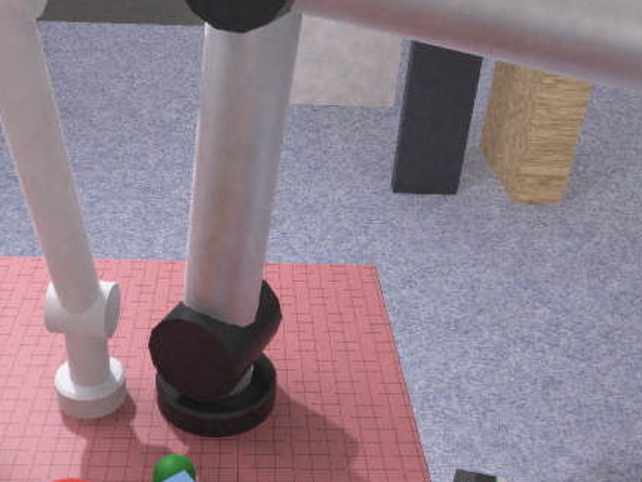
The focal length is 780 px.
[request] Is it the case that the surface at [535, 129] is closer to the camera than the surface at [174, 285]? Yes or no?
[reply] No
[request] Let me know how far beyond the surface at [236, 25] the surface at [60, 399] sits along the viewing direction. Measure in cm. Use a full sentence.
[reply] The front-to-back separation from the surface at [236, 25] back to the surface at [60, 399] is 23.6 cm.
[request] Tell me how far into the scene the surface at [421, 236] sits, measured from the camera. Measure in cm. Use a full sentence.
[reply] Looking through the camera, the surface at [421, 236] is about 272.6 cm away.
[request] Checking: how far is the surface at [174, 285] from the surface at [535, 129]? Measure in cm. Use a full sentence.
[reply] Between the surface at [174, 285] and the surface at [535, 129], the distance is 204.5 cm.
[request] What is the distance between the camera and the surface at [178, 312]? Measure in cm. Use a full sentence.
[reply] Relative to the camera, the surface at [178, 312] sits at a depth of 79.4 cm.
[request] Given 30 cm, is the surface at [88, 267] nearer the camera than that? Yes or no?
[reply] No
